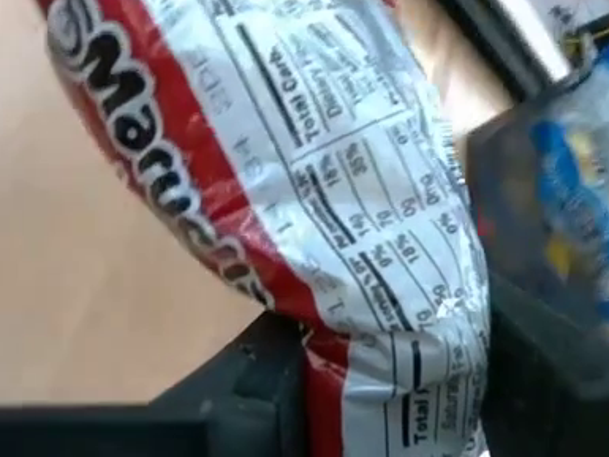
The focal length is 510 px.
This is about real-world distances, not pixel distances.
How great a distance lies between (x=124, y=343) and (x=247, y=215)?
12.1cm

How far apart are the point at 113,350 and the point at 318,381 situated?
11.4cm

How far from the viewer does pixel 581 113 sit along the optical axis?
0.318m

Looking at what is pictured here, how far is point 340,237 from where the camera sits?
7.0cm

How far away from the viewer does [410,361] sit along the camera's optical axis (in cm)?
7.0

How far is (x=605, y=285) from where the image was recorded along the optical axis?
9.49 inches

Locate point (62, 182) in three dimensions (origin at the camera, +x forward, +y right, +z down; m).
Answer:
(0.170, -0.079, -0.015)

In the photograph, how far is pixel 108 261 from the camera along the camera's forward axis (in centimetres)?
17.4

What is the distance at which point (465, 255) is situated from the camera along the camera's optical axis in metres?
0.077

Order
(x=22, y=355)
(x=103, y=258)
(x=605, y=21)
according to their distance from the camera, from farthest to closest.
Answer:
(x=605, y=21), (x=103, y=258), (x=22, y=355)

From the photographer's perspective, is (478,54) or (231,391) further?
(478,54)

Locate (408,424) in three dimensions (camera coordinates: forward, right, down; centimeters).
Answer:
(7.4, 1.5, 2.8)

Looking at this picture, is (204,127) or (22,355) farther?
(22,355)

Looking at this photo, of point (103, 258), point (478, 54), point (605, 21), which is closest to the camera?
point (103, 258)

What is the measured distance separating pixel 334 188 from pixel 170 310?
0.427 feet

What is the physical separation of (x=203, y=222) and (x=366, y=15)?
0.042 m

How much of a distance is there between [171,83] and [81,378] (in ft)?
0.405

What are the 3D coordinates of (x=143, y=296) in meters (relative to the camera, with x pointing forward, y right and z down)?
(0.179, -0.055, 0.023)

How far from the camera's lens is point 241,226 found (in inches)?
2.74

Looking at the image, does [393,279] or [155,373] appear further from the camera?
[155,373]

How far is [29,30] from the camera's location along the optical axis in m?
0.175

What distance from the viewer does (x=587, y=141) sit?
30.3 cm

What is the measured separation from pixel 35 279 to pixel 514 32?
0.476 metres
